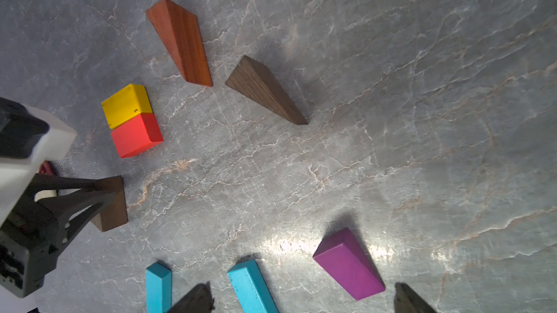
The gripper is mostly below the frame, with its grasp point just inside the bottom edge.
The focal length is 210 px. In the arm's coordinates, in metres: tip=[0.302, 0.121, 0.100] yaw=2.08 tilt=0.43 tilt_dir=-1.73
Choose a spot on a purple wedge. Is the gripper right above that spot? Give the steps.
Purple wedge: at (349, 265)
Spot straight below the gripper: (336, 221)
Error right in the picture ~ 0.015 m
Error up in the picture ~ -0.024 m
Picture right, in the arm's axes = (cos(yaw), sin(yaw)) = (cos(2.08), sin(2.08)) = (-0.487, 0.873)
Picture up, in the arm's axes = (-sin(yaw), cos(yaw)) = (-0.873, -0.487)
Move = error right * picture right + error up * picture up = 0.015 * (-0.487, 0.873) + (-0.024) * (-0.873, -0.487) = (0.014, 0.025) m
New position = tip + move = (0.302, 0.121) + (0.014, 0.025) = (0.316, 0.146) m
Distance to move = sqrt(0.014**2 + 0.025**2) = 0.029 m
Lined up (within 0.02 m)? 0.029 >= 0.02, so no
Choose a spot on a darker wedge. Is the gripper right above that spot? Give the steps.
Darker wedge: at (267, 92)
Spot straight below the gripper: (336, 221)
Error right in the picture ~ -0.047 m
Error up in the picture ~ 0.096 m
Picture right, in the arm's axes = (cos(yaw), sin(yaw)) = (cos(2.08), sin(2.08)) = (-0.487, 0.873)
Picture up, in the arm's axes = (-sin(yaw), cos(yaw)) = (-0.873, -0.487)
Move = error right * picture right + error up * picture up = -0.047 * (-0.487, 0.873) + 0.096 * (-0.873, -0.487) = (-0.061, -0.088) m
New position = tip + move = (0.302, 0.121) + (-0.061, -0.088) = (0.241, 0.033) m
Distance to move = sqrt((-0.061)**2 + (-0.088)**2) = 0.107 m
Lined up (within 0.02 m)? 0.107 >= 0.02, so no
